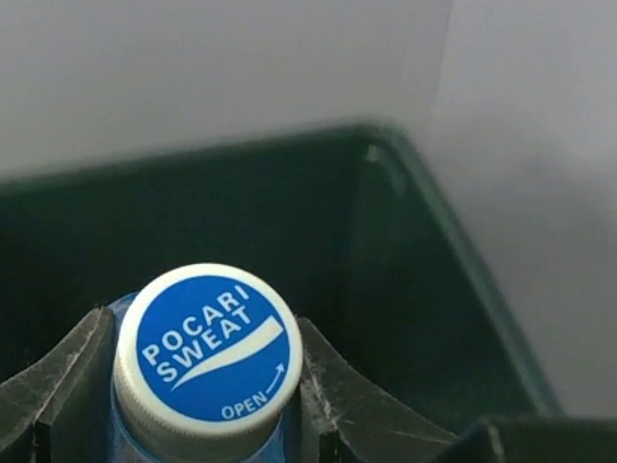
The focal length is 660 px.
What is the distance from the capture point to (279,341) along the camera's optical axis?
10.7 centimetres

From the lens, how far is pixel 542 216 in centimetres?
55.4

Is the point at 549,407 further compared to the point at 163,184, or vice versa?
the point at 163,184

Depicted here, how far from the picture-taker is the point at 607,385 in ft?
1.78

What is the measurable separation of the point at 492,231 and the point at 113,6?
0.38m

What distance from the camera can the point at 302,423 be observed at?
9.4 cm

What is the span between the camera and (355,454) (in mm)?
70

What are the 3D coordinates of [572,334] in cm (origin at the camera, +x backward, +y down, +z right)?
(-56.3, 8.5, 21.5)

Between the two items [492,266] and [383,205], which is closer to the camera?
[383,205]

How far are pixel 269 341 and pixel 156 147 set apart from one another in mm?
473

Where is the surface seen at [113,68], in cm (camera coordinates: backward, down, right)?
(-49.0, -12.5, -15.0)

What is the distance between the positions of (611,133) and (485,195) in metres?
0.17

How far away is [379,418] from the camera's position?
0.284 feet

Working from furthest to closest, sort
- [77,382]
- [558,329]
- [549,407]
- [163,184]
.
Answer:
[558,329]
[163,184]
[549,407]
[77,382]

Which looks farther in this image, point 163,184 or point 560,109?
point 560,109

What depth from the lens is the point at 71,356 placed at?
0.11 meters

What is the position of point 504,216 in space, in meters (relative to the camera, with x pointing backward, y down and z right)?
(-0.601, -0.013, 0.170)

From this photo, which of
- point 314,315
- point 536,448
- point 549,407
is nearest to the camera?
point 536,448

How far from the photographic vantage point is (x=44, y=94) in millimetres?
478

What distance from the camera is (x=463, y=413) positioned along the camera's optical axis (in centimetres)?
33.1

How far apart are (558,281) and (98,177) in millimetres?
384

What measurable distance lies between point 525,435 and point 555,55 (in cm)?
49.7

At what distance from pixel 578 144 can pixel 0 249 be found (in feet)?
1.31
